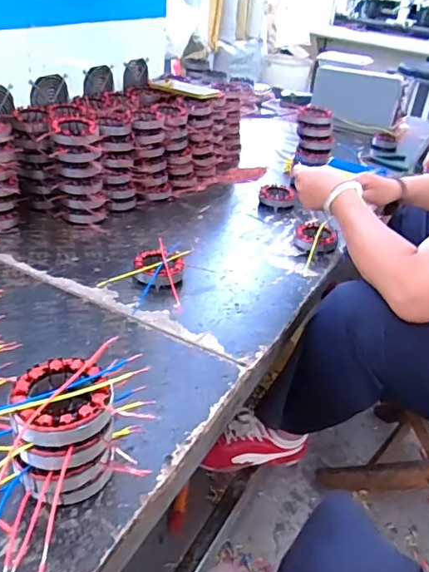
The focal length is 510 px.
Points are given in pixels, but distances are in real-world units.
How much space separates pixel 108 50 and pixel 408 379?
968 mm

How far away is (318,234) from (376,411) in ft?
2.057

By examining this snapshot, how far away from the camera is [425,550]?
3.520 feet

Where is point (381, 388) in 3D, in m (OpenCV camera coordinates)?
(0.255, 0.157, 0.784)

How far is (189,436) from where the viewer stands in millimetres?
580

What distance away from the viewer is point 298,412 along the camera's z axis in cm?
85.5

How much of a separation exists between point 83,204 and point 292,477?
772mm

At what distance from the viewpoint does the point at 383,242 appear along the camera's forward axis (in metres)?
0.767

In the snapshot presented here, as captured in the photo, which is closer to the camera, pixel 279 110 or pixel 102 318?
pixel 102 318

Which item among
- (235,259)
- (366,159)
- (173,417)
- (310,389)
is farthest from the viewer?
(366,159)

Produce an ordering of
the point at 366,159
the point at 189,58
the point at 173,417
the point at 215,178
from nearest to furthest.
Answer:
1. the point at 173,417
2. the point at 215,178
3. the point at 366,159
4. the point at 189,58

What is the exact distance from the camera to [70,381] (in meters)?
0.463

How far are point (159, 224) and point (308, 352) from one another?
1.419 ft

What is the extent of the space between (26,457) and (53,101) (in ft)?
2.759

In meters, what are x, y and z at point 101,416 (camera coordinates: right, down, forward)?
(-0.097, 0.111, 0.441)

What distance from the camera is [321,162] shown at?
125.2 cm

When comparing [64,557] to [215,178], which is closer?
[64,557]

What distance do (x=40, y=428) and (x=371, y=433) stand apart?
3.589 ft

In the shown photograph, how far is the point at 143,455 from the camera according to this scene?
0.554 metres

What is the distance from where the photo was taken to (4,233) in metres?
0.924

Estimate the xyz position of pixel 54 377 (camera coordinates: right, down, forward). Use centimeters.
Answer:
(-14.7, 8.4, 47.6)

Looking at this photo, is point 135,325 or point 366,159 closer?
point 135,325

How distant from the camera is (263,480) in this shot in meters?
1.195
